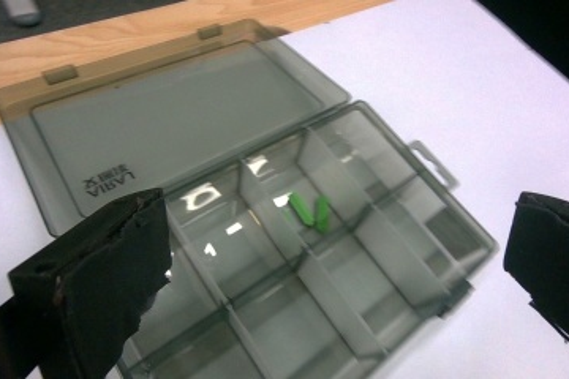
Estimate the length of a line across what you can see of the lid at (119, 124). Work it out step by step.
True size ≈ 20.2 cm
Endpoints: (22, 164), (294, 53)
Apparent size = sqrt((294 - 22)^2 + (164 - 53)^2) = 294 px
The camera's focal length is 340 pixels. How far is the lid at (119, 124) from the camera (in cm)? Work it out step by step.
Depth = focal length * true size / apparent size = 340 * 20.2 / 294 = 23.4 cm
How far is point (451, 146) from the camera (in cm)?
29.0
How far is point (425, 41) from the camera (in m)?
0.349
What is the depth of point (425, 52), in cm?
34.1
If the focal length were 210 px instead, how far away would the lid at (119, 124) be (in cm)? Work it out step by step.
Depth = focal length * true size / apparent size = 210 * 20.2 / 294 = 14.4 cm
